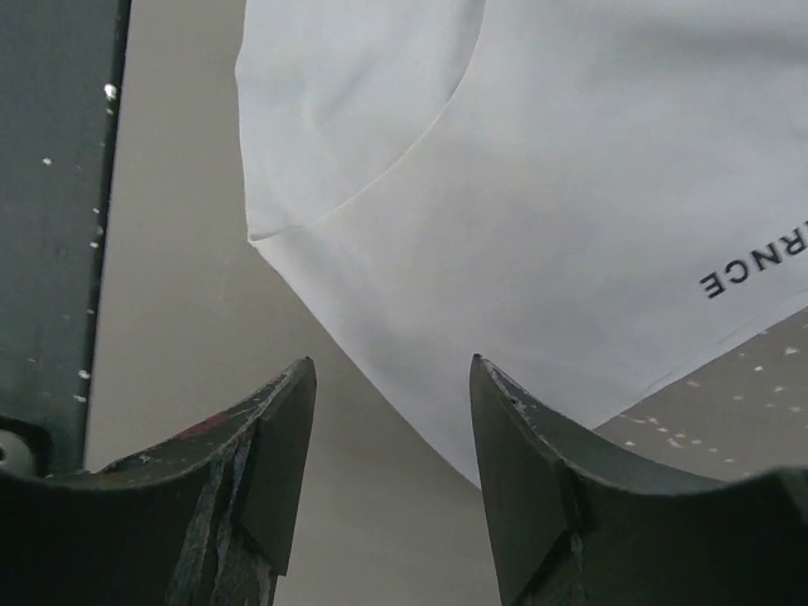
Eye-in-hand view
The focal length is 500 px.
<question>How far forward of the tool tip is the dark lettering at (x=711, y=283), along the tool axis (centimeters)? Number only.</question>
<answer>2.7</answer>
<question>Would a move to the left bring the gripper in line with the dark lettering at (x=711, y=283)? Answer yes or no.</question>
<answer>no</answer>
